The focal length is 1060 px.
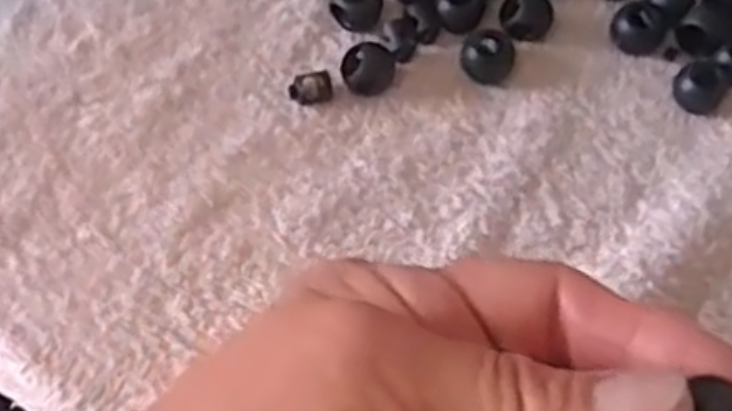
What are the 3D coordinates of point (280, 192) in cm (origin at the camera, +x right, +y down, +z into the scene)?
(-2.4, -0.4, 29.4)

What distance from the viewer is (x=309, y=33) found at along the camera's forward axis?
0.317 metres

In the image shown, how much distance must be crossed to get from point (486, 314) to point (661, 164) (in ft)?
0.350

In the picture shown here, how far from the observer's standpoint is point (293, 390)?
0.188 m

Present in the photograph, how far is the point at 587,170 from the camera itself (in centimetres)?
30.3

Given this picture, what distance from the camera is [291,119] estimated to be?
303mm

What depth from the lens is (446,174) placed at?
0.986ft

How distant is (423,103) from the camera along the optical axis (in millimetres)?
309

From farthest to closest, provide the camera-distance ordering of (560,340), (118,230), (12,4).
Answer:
(12,4) > (118,230) > (560,340)

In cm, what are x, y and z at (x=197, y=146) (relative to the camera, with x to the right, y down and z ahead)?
(-4.8, -1.7, 29.8)

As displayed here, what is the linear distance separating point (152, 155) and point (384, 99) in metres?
0.068

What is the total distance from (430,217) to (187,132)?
0.238ft

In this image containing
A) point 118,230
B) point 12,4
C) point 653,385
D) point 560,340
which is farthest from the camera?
point 12,4

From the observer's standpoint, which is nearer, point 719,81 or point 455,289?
point 455,289

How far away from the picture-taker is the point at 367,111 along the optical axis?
30.7cm

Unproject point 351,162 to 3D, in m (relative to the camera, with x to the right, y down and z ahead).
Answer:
(-0.004, -0.012, 0.300)

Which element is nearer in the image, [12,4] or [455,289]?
[455,289]

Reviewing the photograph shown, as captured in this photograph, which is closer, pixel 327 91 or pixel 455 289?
pixel 455 289

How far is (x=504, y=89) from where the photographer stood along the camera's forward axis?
0.312m

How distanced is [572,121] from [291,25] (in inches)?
3.48

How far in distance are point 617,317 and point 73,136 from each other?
0.161 metres

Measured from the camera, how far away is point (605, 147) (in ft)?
1.004

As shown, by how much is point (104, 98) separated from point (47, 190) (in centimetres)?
3.3
